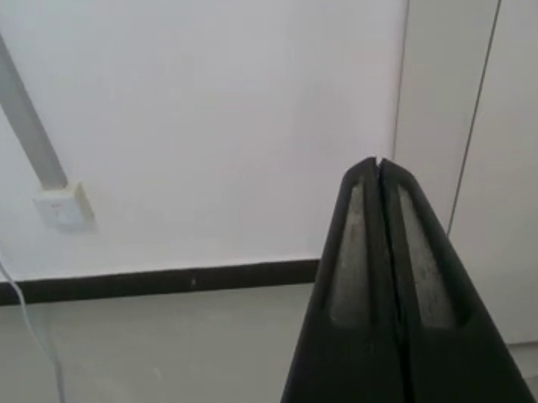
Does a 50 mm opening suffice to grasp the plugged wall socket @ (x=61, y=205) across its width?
No.
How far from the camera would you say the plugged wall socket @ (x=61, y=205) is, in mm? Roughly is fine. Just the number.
843
